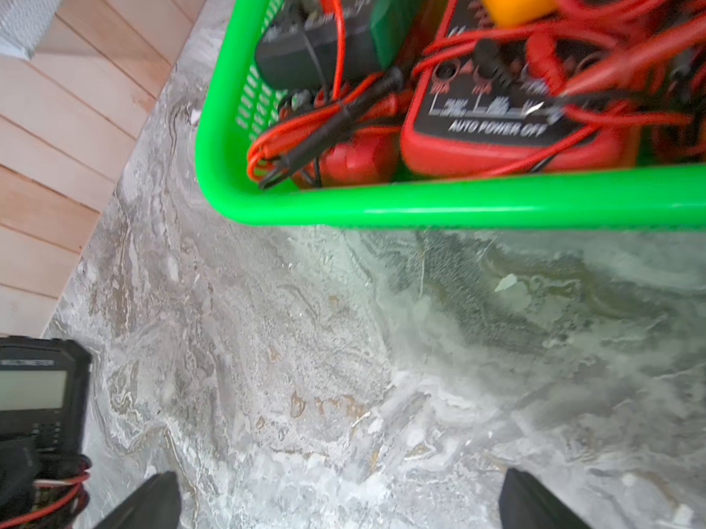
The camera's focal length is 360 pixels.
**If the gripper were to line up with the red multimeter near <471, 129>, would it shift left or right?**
Confirmed: right.

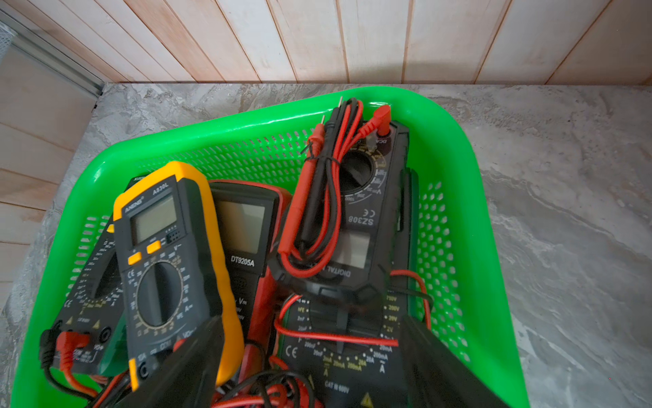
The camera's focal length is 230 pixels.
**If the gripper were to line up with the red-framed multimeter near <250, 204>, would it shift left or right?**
Confirmed: left.

